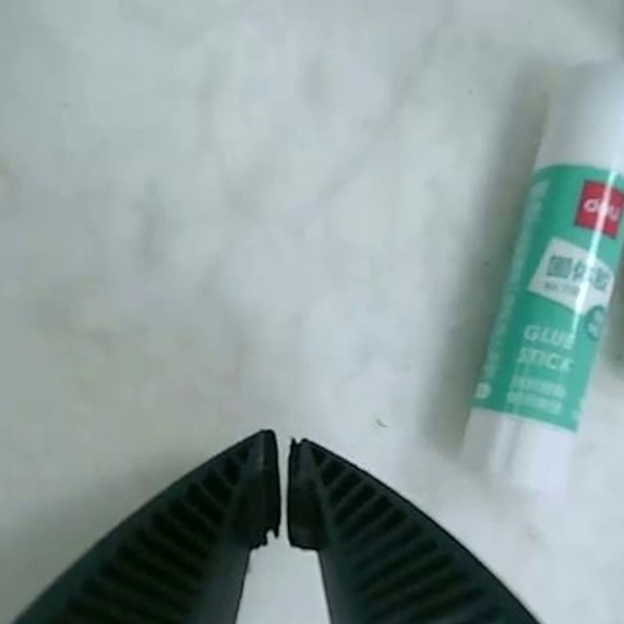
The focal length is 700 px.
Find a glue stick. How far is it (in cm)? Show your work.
Pixel: (602, 113)
Endpoints: (509, 482), (614, 62)
Apparent size = √((614 - 509)² + (482 - 62)²) = 433 px
Real size ≈ 10.6 cm
Depth = focal length · real size / apparent size = 700 · 10.6 / 433 = 17.1 cm
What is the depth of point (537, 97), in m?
0.188
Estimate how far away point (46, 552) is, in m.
0.162
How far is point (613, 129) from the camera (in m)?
0.172
